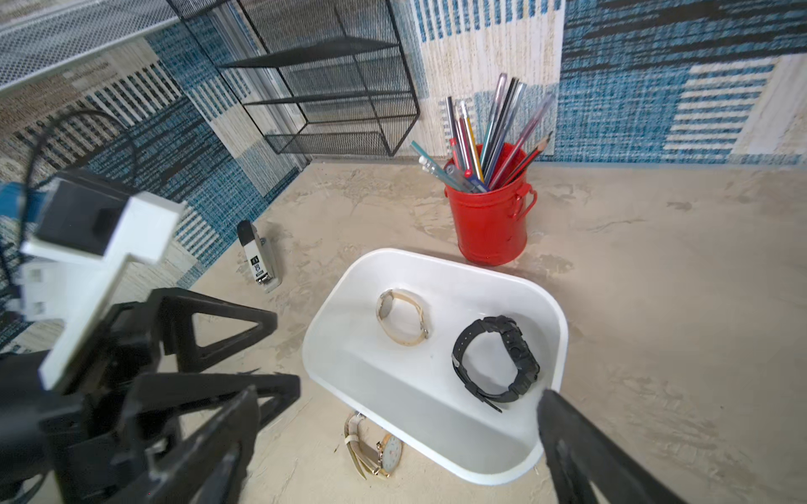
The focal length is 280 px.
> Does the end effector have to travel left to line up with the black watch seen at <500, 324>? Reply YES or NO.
NO.
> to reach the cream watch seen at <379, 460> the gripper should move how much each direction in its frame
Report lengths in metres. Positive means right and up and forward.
(-0.020, -0.209, 0.099)
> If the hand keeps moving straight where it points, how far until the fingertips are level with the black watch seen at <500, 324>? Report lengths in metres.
0.161
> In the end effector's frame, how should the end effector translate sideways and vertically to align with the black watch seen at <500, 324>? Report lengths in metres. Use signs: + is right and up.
(0.100, -0.101)
